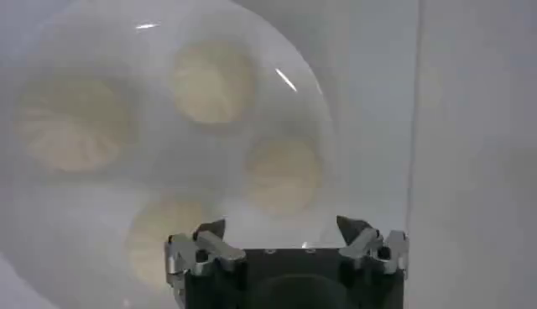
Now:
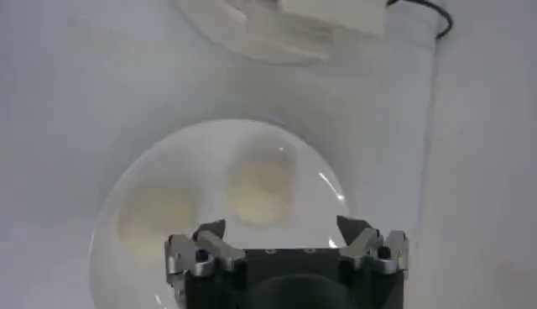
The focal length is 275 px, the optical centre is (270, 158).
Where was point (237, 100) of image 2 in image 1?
out of view
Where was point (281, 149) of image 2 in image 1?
[236, 32]
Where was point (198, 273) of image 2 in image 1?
moved
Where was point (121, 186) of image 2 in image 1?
[13, 68]
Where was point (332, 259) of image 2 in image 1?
on the gripper
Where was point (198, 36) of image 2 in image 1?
out of view
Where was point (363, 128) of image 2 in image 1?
[341, 20]
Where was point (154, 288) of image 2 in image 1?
[80, 208]
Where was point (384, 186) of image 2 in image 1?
[370, 91]
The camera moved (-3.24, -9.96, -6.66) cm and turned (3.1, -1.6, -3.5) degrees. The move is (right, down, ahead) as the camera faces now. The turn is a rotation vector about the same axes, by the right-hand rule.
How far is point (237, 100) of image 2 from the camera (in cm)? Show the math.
In image 1: out of view, so can't triangulate
Depth by eye: about 35.0 cm
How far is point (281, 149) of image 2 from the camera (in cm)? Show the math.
In image 1: (236, 32)
Lens distortion: small
Without the rotation = (236, 32) rotated by (-3.1, 1.6, 3.5) degrees = (252, 48)
Shift in y = 48 - 149 = -101 px
Pixels from centre = 48 - 158 = -110 px
Depth = (focal length * move down - pixels from centre * move ahead) / shift = (275 * (-9.96) - (-110) * (-6.66)) / (-101) = (-2739 - 732.6) / (-101) = -3471.6 / (-101) = 34.4 cm
